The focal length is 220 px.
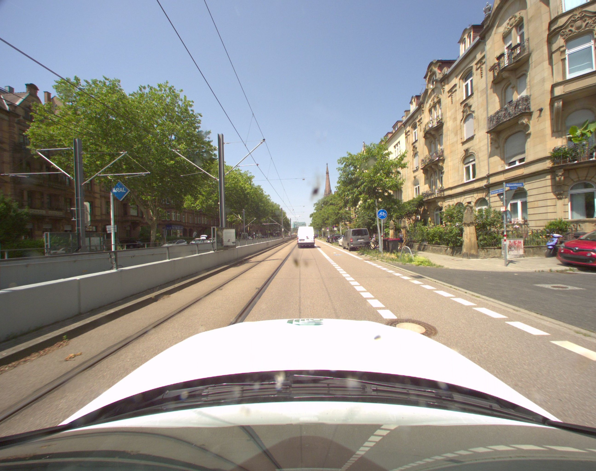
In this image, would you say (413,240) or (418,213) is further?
(418,213)

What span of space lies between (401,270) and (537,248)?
8.20 metres

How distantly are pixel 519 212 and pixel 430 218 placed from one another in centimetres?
994

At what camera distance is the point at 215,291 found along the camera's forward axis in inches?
259

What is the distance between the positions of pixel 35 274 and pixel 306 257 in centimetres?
1345

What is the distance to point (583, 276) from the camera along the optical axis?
24.4ft

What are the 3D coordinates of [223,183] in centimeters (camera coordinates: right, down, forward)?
(-435, -278, 1230)

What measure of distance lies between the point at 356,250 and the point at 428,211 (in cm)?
1161

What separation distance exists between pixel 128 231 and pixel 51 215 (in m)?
13.8

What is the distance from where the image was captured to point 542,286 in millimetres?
6144

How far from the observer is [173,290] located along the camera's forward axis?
20.8 ft

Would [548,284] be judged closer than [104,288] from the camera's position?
No

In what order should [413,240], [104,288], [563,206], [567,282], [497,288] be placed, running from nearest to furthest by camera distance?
[104,288] < [497,288] < [567,282] < [563,206] < [413,240]

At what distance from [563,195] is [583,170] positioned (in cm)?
142

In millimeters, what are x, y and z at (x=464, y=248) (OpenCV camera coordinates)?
(8591, 758, 11781)

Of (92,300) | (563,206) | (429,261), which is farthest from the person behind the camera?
(563,206)

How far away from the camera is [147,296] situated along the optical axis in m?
5.54

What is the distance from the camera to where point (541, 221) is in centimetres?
1339

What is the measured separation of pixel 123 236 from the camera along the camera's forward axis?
39420 mm

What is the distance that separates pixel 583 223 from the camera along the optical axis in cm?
1142

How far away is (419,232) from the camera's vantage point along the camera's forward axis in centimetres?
1829

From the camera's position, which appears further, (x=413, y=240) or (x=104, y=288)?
(x=413, y=240)

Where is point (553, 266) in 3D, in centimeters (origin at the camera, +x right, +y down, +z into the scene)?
(999, 129, 886)
